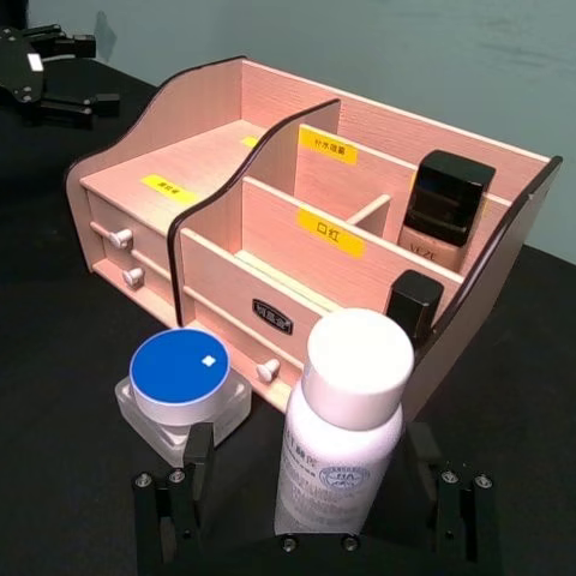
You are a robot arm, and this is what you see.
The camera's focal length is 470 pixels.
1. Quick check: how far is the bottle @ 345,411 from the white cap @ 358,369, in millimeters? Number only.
15
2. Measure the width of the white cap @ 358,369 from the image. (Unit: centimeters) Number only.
3.3
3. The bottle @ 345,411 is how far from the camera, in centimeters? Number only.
15.6
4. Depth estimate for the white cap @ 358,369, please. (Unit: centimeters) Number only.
15.2
